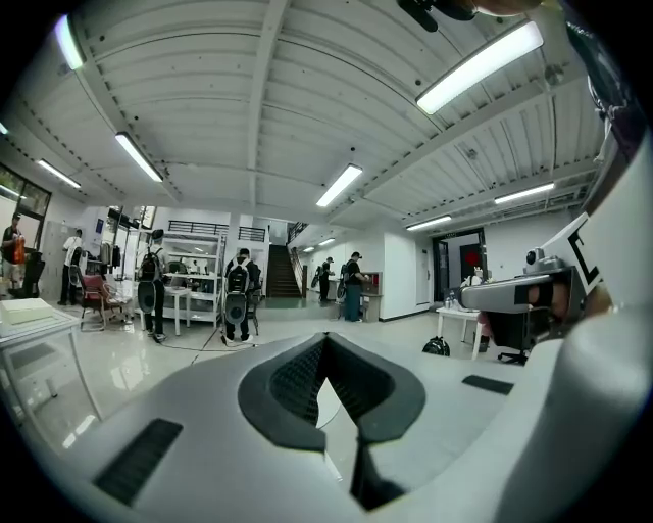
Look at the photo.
depth of the spot at pixel 447,236 (meters): 4.46
est. distance the spot at pixel 417,214 to the spot at pixel 383,124 (meters): 3.05
closer to viewer the spot at pixel 246,170 vs the spot at pixel 401,327: spot at pixel 246,170
the spot at pixel 246,170 to the spot at pixel 311,172 dist (meters): 1.07
the spot at pixel 311,172 vs the spot at pixel 383,124 closest: spot at pixel 383,124
distance from camera to the spot at pixel 417,214 (meters): 3.74
the spot at pixel 364,164 z-depth (meters): 2.17
